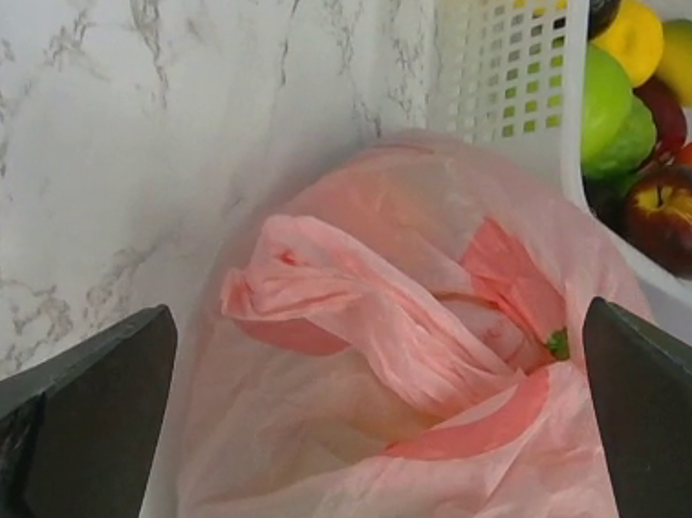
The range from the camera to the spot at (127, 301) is 0.263 metres.
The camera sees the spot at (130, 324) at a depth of 0.135 metres.
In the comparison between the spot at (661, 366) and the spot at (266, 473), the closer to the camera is the spot at (661, 366).
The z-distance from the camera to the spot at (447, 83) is 0.410 metres.
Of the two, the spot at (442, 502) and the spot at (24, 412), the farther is the spot at (442, 502).
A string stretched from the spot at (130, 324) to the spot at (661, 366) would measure 0.093 metres.
